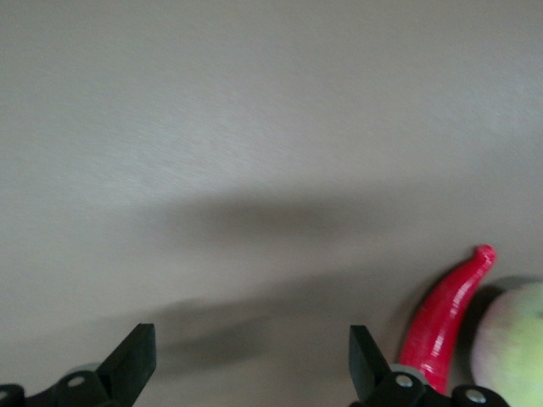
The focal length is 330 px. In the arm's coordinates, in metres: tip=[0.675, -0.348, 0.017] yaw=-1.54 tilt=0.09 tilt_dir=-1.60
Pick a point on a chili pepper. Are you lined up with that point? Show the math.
Chili pepper: at (430, 339)
Where the gripper would land: (252, 312)
Offset right in the image ≈ 0.096 m
Offset up in the image ≈ -0.012 m
Image right, in the arm's axes = (cos(yaw), sin(yaw)) = (cos(-1.54), sin(-1.54)) = (0.031, -1.000)
Image up, in the arm's axes = (-sin(yaw), cos(yaw)) = (1.000, 0.031)
Move = offset right × image right + offset up × image up = 0.096 × (0.031, -1.000) + (-0.012) × (1.000, 0.031) = (-0.009, -0.096) m
New position = tip + move = (0.675, -0.348) + (-0.009, -0.096) = (0.666, -0.444) m
Distance to move = √((-0.009)² + (-0.096)²) = 0.096 m
Lined up (within 0.02 m)? 0.096 ≥ 0.02, so no
